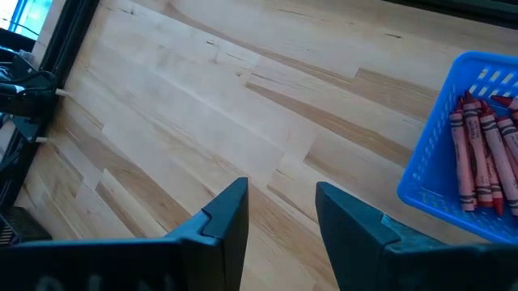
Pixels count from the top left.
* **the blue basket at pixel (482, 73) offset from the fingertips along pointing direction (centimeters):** 10
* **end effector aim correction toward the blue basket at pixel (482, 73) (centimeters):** right 15, then up 4
